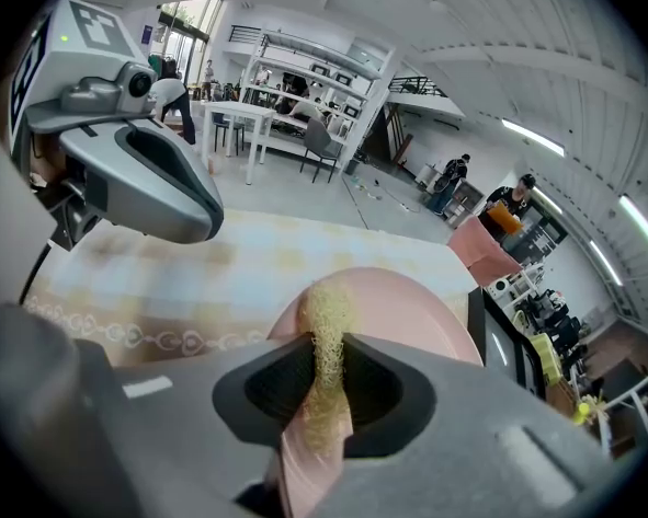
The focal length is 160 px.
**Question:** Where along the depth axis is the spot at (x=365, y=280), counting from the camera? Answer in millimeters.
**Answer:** 174 mm

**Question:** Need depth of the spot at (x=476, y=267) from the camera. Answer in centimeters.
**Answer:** 111.8 cm

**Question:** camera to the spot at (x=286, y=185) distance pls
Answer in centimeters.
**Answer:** 194.9 cm

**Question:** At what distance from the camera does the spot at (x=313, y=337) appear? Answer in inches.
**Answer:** 4.0 in

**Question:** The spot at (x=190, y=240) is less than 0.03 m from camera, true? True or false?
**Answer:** false

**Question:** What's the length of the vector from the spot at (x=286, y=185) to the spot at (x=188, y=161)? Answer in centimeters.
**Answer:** 209.2 cm

